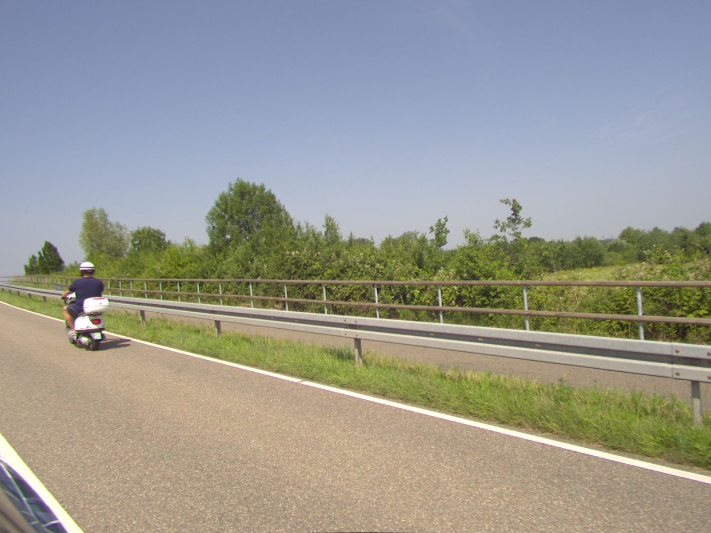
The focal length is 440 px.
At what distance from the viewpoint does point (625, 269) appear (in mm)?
8956

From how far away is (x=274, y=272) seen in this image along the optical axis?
15520 mm

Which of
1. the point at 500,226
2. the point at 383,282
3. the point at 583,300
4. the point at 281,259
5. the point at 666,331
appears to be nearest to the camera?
the point at 666,331

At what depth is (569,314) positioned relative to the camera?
795 centimetres

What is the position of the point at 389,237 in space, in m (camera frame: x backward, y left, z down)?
(-13.67, -1.06, -0.87)

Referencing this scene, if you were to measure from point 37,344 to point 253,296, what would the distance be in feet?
21.5

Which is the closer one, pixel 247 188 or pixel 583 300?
pixel 583 300

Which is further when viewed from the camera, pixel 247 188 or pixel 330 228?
pixel 247 188

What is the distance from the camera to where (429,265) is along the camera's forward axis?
39.8ft

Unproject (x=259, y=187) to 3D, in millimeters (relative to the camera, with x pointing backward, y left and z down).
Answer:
(-22555, 4833, -3898)

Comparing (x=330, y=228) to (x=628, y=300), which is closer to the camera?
(x=628, y=300)

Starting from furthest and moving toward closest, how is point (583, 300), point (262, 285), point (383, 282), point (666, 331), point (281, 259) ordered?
point (262, 285), point (281, 259), point (383, 282), point (583, 300), point (666, 331)

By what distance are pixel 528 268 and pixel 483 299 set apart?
82.5 inches

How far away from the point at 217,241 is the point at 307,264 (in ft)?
27.9

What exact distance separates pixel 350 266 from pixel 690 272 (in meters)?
8.31

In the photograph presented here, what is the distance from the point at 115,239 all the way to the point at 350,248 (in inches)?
1707

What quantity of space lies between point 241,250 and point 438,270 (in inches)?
400

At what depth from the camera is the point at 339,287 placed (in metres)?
13.3

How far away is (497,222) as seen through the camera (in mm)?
11965

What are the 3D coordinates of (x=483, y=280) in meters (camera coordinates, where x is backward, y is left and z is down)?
(-10.40, -3.03, 0.33)

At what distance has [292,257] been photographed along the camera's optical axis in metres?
15.0

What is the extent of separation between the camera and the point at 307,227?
57.1ft

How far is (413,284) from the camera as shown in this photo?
10.3 m
